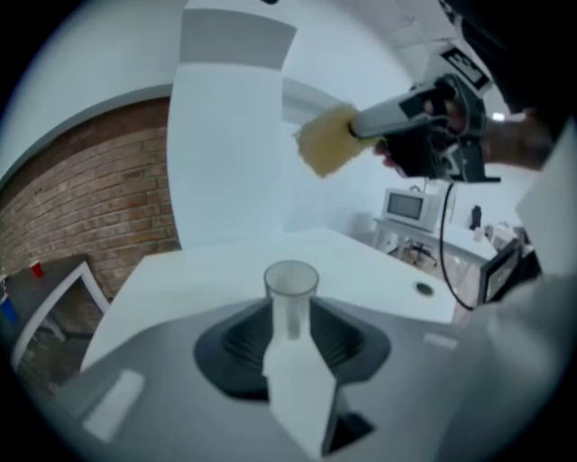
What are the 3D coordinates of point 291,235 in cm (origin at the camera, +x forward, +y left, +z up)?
(57.6, -1.1, -2.2)

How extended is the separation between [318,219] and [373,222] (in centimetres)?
70.6

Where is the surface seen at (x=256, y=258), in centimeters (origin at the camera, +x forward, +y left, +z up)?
(39.7, 9.8, -8.6)

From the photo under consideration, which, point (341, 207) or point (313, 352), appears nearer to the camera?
point (313, 352)

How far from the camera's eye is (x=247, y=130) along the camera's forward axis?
40.6 centimetres

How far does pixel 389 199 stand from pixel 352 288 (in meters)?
0.889

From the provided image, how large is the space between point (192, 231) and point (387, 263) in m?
0.646

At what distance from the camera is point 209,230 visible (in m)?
0.455

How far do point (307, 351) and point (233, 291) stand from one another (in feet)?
0.623

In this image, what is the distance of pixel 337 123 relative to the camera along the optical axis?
0.363 feet

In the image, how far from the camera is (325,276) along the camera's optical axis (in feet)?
1.037

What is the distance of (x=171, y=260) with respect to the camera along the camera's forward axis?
0.351 m

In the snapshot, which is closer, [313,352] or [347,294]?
[313,352]

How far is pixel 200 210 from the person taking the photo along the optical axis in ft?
1.383

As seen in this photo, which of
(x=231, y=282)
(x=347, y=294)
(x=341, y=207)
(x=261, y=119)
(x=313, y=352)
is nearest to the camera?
(x=313, y=352)

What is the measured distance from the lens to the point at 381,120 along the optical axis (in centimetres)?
8.9

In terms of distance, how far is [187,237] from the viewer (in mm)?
423

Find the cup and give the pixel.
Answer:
(291,287)
